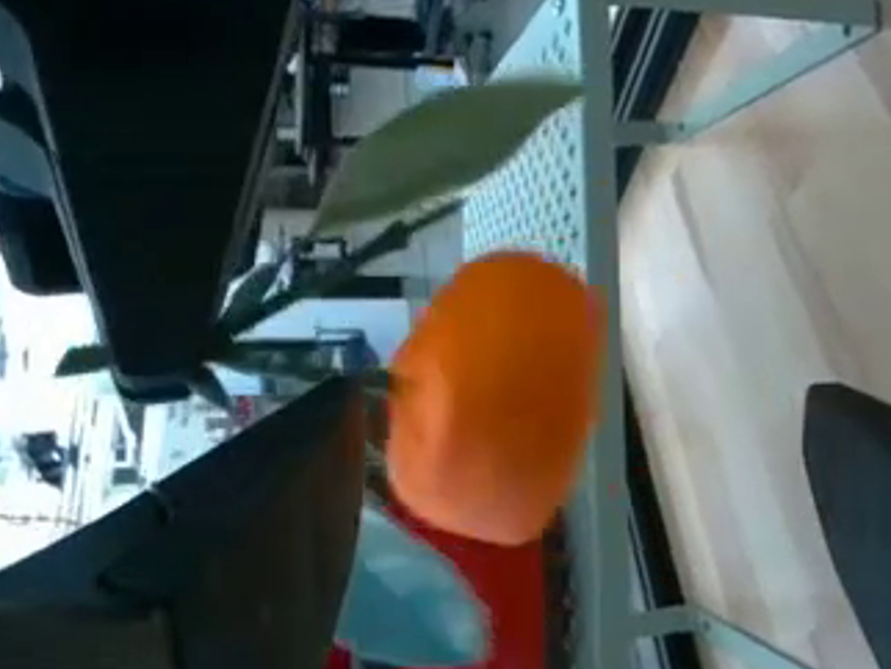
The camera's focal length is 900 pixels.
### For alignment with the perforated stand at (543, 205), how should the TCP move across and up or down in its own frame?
Right 0.4 centimetres, then down 5.0 centimetres.

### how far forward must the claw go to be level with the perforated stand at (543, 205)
~26.0 centimetres.

